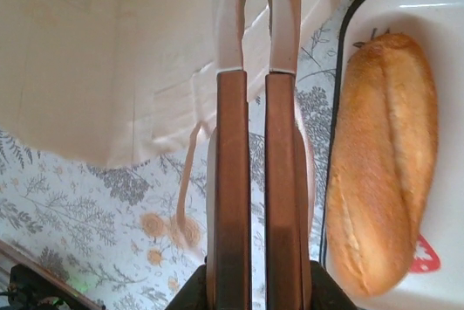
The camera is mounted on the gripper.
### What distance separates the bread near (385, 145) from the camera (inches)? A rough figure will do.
I'd say 9 inches.

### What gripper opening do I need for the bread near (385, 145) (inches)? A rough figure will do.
Around 3 inches, I'd say.

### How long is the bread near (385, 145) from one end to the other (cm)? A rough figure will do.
Roughly 19 centimetres.

